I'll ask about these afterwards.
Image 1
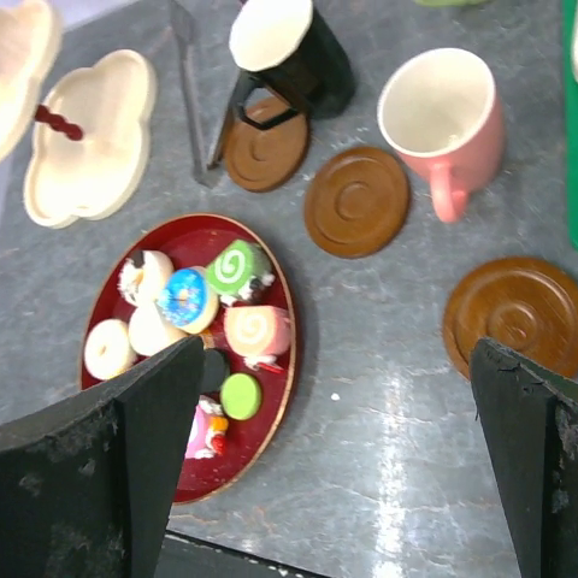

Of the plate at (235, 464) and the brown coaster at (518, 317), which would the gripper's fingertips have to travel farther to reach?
the plate
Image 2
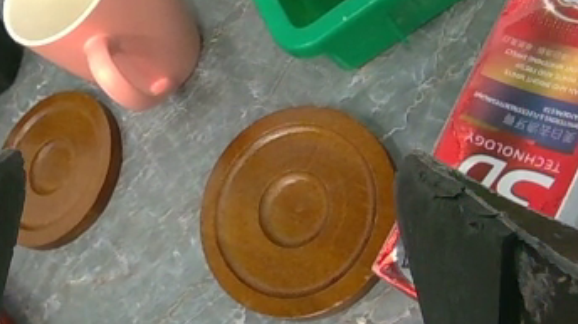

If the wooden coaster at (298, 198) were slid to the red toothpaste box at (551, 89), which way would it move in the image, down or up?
up
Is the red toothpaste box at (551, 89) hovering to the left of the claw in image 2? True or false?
false
